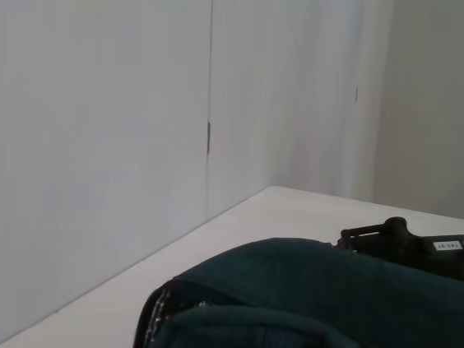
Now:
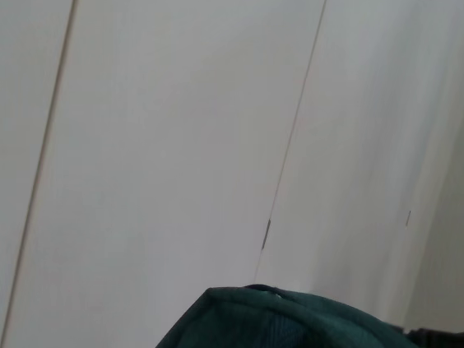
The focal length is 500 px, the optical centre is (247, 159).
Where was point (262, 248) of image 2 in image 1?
[208, 152]
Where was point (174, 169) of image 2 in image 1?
[81, 86]
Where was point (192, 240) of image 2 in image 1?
[125, 159]
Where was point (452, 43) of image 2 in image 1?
out of view
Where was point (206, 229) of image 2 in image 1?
[138, 145]
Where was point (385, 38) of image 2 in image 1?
out of view
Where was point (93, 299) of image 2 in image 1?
[26, 240]
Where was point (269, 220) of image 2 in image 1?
[208, 122]
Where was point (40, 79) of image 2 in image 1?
out of view
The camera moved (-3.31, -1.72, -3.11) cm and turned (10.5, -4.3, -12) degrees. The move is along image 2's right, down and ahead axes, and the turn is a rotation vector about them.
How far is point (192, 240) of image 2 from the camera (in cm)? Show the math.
Match in image 1: (125, 159)
Lens distortion: small
Without the rotation = (125, 159) rotated by (-10.5, 4.3, 12) degrees = (156, 229)
Disparity in x = 156 - 192 = -36 px
Pixels from centre = 156 - 247 = -91 px
Depth = (focal length * move right - pixels from centre * move ahead) / disparity = (500 * (-3.31) - (-91) * (-3.11)) / (-36) = (-1655 - 283.01) / (-36) = -1938.01 / (-36) = 53.8 cm
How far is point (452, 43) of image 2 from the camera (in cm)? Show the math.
Match in image 1: out of view, so can't triangulate
Estimated depth ≈ 122.6 cm
